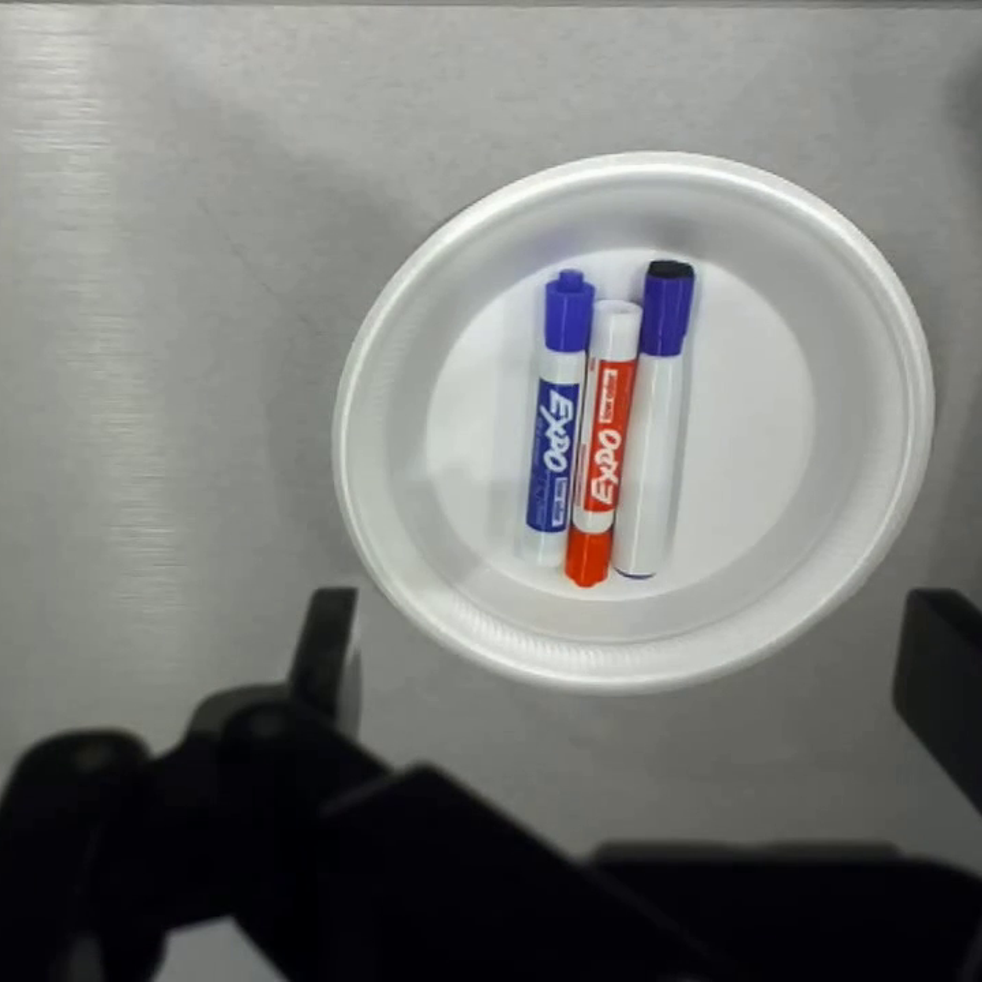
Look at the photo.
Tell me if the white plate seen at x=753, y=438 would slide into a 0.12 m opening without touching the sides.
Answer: no
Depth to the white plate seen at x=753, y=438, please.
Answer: 40.2 cm
